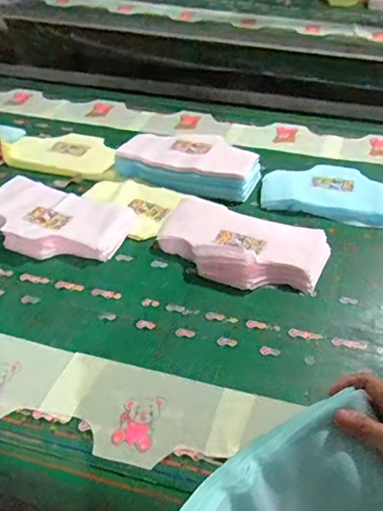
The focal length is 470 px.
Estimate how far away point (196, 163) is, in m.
1.12
